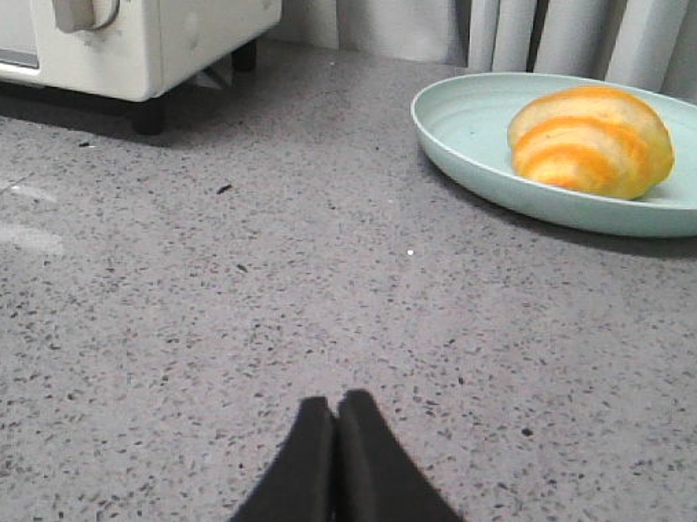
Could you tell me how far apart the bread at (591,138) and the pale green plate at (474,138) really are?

approximately 10.1 cm

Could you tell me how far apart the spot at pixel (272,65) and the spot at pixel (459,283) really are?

approximately 31.1 cm

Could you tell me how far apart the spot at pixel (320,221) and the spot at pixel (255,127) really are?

approximately 12.1 cm

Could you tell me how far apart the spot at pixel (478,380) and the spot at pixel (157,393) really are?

approximately 10.5 cm

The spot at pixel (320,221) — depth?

approximately 31.6 cm

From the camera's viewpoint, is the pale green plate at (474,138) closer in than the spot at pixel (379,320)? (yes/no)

no

